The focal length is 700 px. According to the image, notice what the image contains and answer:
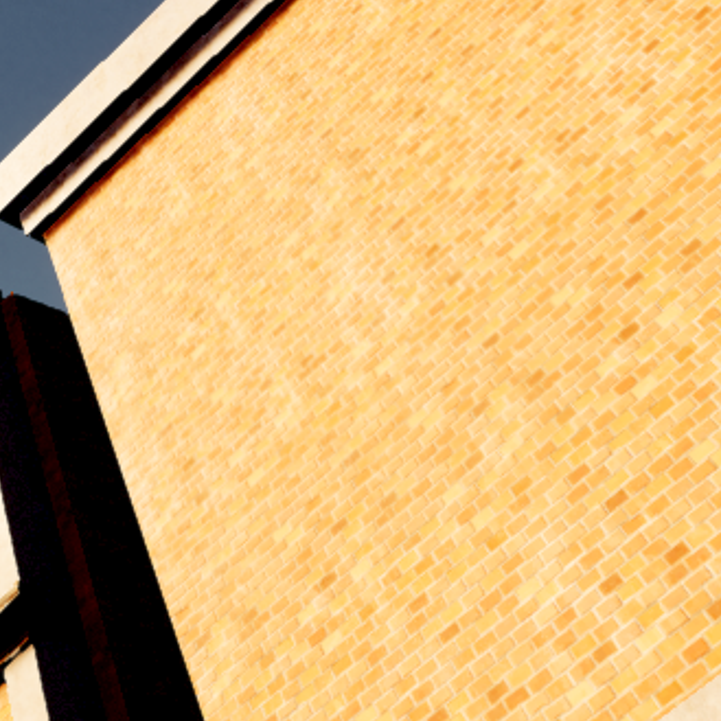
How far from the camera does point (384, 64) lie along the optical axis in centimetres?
533

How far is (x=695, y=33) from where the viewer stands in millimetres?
4095

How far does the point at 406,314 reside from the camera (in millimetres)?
4644

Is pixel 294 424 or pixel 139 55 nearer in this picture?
pixel 294 424

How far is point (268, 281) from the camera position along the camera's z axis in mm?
5326

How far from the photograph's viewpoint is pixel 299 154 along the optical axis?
5.52 m

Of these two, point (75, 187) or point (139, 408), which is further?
point (75, 187)

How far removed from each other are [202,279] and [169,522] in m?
1.84

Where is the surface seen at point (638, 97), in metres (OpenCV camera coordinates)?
(1.78, -1.69, 4.19)

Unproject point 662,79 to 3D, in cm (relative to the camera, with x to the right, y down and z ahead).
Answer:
(192, -179, 413)

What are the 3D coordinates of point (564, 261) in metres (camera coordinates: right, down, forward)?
(1.25, -0.62, 4.18)

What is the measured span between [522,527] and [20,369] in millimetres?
5116

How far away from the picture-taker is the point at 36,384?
673cm

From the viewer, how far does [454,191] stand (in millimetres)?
4701

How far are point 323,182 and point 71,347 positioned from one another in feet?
12.1

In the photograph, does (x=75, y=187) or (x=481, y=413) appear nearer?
(x=481, y=413)

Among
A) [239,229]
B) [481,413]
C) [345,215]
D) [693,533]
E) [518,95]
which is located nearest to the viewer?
[693,533]

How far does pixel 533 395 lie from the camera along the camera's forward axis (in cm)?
408

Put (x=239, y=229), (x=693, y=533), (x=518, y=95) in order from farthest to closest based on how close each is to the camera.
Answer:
(x=239, y=229), (x=518, y=95), (x=693, y=533)

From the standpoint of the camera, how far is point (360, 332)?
4.79 m

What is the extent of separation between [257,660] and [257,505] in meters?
0.90

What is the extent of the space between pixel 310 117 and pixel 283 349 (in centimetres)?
198

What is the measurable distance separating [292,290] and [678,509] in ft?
9.65
